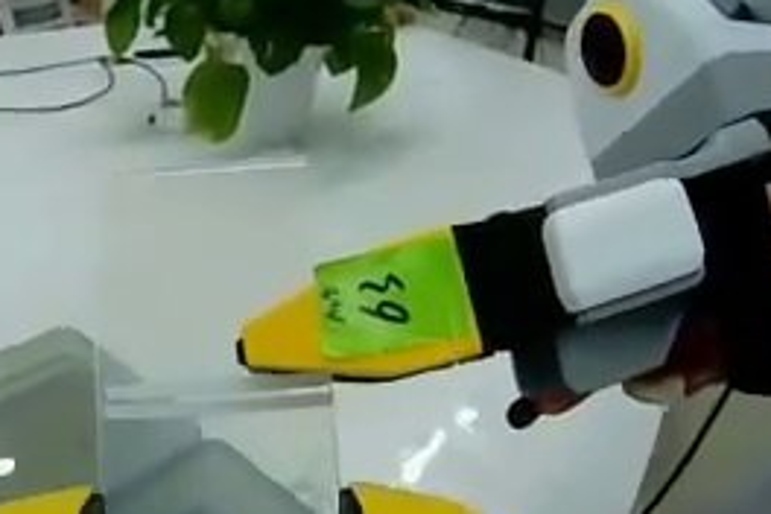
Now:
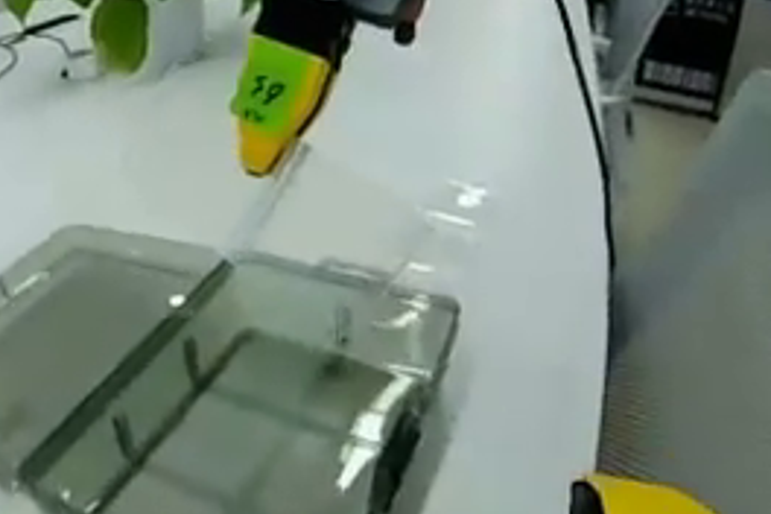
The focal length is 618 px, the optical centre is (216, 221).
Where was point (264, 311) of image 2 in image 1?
[225, 498]
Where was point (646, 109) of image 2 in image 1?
hidden
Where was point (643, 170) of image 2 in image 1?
hidden
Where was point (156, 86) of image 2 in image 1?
[233, 167]
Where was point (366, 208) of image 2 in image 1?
[392, 393]
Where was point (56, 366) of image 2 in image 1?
out of view
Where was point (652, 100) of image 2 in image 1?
hidden
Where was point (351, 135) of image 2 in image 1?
hidden
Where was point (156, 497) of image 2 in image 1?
out of view
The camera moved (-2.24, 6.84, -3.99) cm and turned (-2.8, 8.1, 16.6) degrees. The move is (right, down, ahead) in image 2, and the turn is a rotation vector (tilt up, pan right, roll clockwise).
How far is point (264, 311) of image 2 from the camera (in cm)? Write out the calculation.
Match in image 1: (225, 498)
Lens distortion: too large to triangulate
Estimated depth ≈ 30.6 cm
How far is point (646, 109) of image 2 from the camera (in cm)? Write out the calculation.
Match in image 1: hidden, so can't triangulate
Estimated depth ≈ 238.7 cm
